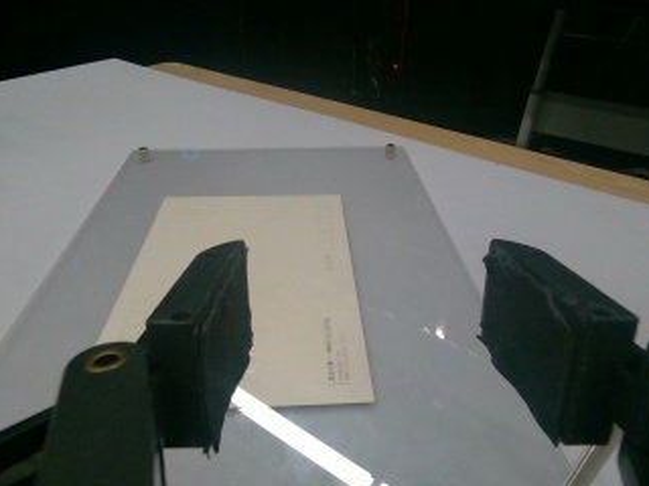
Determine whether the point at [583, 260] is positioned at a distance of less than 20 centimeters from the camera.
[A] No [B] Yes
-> A
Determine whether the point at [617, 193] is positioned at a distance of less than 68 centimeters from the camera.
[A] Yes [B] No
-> A
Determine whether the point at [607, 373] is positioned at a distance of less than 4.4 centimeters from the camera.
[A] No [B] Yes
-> A
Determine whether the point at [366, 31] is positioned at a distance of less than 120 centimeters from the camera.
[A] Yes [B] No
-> B
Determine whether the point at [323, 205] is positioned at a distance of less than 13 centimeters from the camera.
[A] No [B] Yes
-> A
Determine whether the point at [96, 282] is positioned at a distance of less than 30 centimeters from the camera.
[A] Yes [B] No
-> A
